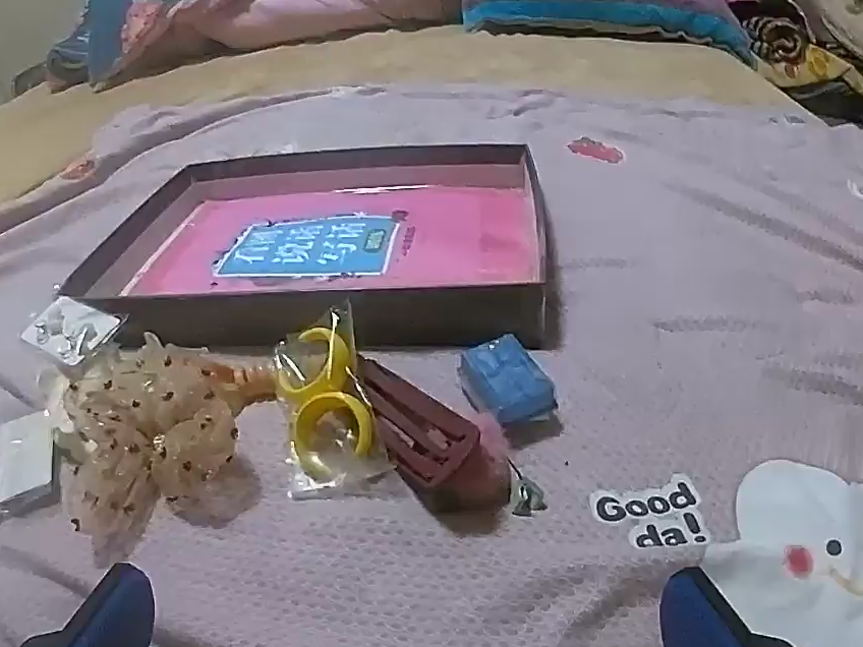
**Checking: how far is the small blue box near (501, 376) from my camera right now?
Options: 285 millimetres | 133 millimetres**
285 millimetres

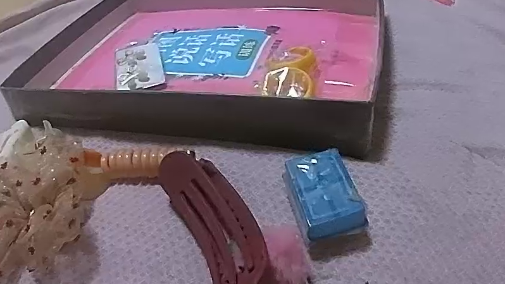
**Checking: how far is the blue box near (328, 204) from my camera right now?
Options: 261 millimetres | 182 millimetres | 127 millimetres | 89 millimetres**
182 millimetres

